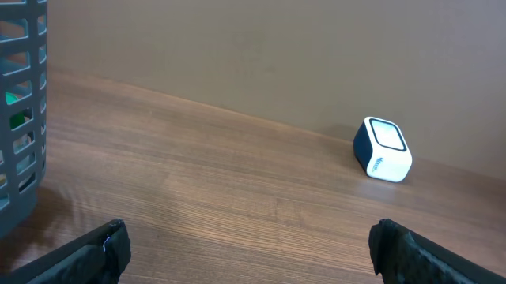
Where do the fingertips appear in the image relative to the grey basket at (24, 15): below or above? below
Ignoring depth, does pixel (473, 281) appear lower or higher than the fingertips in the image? lower
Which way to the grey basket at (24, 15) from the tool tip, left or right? left
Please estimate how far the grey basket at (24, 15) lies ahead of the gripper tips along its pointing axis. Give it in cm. 13.0
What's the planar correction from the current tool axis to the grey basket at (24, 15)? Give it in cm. 16.2 to the left, 7.4 up
